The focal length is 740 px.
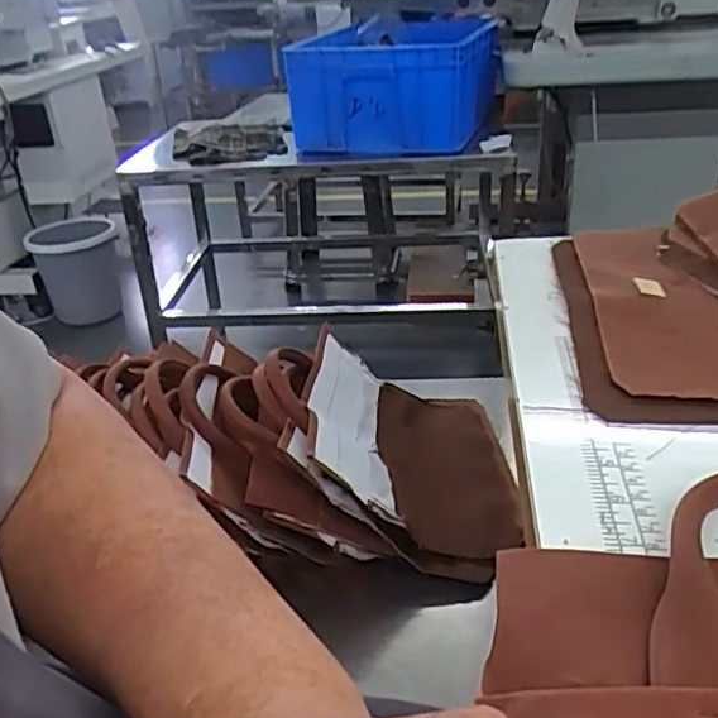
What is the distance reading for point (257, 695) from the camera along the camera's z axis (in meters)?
0.21

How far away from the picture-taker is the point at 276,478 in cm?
63.3

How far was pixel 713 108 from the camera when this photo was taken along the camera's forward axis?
69.93 inches

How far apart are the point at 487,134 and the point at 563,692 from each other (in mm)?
1401

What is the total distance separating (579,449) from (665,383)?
2.71 inches

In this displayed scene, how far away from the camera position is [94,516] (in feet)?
0.91

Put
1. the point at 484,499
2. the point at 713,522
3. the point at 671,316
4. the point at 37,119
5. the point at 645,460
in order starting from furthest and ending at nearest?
the point at 37,119, the point at 484,499, the point at 671,316, the point at 645,460, the point at 713,522

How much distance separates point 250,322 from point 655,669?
4.870 feet

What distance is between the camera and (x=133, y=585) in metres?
0.26

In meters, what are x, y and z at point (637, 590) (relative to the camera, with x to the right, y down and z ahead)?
(0.100, 0.083, 0.267)

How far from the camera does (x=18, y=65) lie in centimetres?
227.2

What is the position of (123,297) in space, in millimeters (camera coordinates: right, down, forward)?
(-790, -206, 2475)

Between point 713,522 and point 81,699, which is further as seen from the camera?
point 713,522

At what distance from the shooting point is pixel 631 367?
396mm

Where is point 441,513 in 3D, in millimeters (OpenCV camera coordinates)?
(79, 149, 712)

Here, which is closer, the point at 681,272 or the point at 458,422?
the point at 681,272

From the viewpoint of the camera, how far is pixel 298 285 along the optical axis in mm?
2497

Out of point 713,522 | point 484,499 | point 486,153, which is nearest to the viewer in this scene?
point 713,522

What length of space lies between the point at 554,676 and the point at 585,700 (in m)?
0.01

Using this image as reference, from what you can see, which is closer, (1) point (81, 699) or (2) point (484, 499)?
(1) point (81, 699)

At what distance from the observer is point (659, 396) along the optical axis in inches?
14.54

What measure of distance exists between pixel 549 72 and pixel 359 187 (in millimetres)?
1177

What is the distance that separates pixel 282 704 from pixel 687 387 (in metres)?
0.26
